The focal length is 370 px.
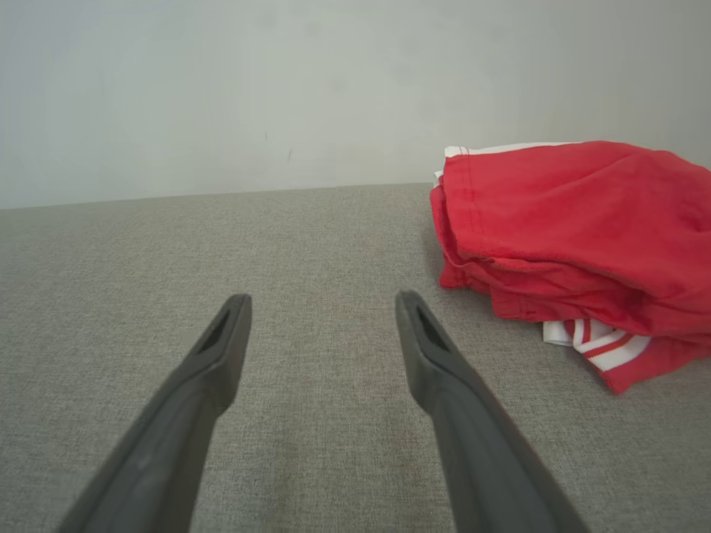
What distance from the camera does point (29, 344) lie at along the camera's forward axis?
0.681 ft

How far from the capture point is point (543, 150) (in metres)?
0.26

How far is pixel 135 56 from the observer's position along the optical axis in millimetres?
504

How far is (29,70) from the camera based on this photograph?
19.99 inches

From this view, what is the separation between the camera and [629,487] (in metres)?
0.14

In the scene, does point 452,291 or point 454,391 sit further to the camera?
point 452,291

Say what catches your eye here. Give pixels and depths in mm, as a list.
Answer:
- garment (588,221): 194 mm

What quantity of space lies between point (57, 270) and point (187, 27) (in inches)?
15.24

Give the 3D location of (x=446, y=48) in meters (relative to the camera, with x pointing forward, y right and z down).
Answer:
(0.501, 0.119, -0.285)

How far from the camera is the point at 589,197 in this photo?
0.21 m

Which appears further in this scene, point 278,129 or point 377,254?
point 278,129

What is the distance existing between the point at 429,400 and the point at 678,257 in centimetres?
17.7

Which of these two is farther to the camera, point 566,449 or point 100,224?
point 100,224

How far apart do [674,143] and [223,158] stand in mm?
679

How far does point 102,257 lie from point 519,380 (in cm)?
31.5

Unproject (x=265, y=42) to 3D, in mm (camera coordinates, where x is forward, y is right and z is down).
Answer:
(498, -121, -298)

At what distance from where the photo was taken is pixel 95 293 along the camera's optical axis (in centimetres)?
24.6

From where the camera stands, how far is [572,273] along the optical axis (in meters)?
0.18
